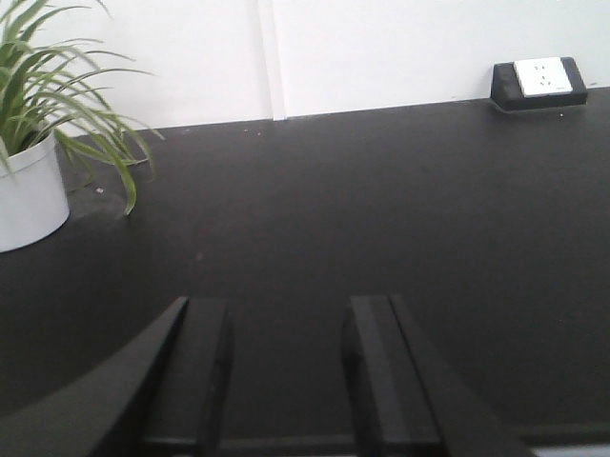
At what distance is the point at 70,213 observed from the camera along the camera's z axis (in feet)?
2.195

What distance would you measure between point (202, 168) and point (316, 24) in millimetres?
356

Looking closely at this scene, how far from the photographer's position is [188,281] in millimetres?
501

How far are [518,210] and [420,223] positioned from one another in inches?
4.41

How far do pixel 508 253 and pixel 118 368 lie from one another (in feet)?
1.558

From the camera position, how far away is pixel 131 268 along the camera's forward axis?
0.534 m

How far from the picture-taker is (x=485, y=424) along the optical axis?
2.96 inches

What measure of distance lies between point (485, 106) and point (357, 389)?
2.943 feet

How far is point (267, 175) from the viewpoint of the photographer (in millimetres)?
719

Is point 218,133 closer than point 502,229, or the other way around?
point 502,229

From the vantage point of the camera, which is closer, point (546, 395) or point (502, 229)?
point (546, 395)

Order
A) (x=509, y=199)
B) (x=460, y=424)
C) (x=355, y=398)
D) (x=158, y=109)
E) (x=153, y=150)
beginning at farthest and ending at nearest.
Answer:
(x=158, y=109) > (x=153, y=150) > (x=509, y=199) > (x=355, y=398) > (x=460, y=424)

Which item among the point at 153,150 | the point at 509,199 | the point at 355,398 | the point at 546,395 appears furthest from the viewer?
the point at 153,150

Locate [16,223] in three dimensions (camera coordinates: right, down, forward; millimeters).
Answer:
(-348, 20, 603)

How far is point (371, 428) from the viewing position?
0.083 metres

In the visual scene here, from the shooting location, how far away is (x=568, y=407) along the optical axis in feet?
1.098

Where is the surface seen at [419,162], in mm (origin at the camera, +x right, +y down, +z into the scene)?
(183, -66, 697)

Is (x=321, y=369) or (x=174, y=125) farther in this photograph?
(x=174, y=125)

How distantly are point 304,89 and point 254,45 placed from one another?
12.6 centimetres

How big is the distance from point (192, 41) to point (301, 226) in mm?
508

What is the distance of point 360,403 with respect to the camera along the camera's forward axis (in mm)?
94

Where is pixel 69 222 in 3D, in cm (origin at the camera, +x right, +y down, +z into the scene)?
(-30.2, 2.0, 64.5)

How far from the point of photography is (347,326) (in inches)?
4.44
